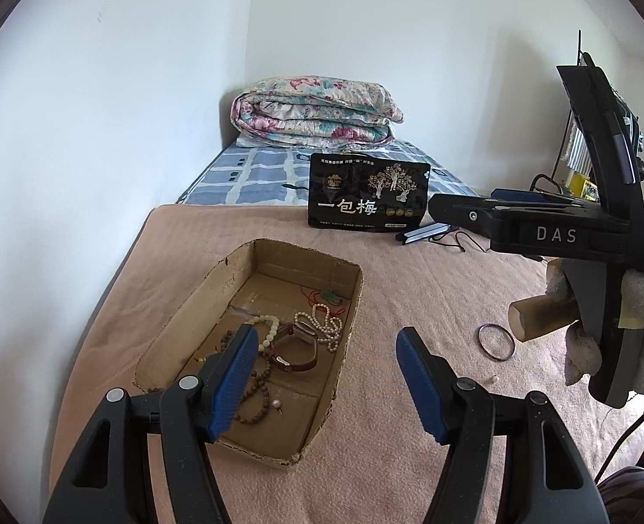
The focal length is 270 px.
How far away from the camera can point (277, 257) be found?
15.14 inches

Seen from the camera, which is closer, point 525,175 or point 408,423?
point 408,423

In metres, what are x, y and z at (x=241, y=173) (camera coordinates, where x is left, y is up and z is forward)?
(0.259, 0.286, 0.804)

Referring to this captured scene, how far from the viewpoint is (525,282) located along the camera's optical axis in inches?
17.70

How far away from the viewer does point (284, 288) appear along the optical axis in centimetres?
38.2

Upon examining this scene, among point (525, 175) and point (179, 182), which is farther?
point (525, 175)

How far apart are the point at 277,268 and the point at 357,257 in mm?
148

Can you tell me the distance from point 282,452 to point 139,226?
0.489 metres

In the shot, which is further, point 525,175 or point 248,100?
point 525,175

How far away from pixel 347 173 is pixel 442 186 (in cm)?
59.8

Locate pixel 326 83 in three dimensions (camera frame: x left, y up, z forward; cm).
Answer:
(-1.9, 74.2, 93.5)

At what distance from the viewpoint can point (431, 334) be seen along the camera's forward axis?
0.339 metres

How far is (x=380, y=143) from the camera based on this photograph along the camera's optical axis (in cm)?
112.4

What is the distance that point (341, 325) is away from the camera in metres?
0.334

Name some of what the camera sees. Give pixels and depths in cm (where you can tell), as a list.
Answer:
- small pearl [493,379]: 27.6 cm
- watch [296,350]: 30.2 cm
- dark bangle [496,342]
- black printed bag [367,196]: 49.9 cm
- red-corded green pendant [331,297]: 37.5 cm
- folded floral quilt [316,114]: 100.7 cm

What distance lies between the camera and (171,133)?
54.5cm

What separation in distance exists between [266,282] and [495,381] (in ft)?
1.163

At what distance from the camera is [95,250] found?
0.313 metres
